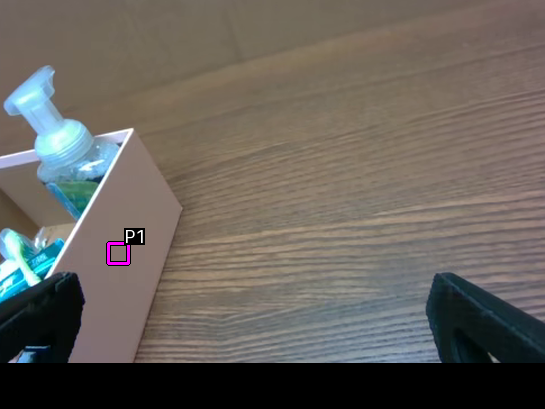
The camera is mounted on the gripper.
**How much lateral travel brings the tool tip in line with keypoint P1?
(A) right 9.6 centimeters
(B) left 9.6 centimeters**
B

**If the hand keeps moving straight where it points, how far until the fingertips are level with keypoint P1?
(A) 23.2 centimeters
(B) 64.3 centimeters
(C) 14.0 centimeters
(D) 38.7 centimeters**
C

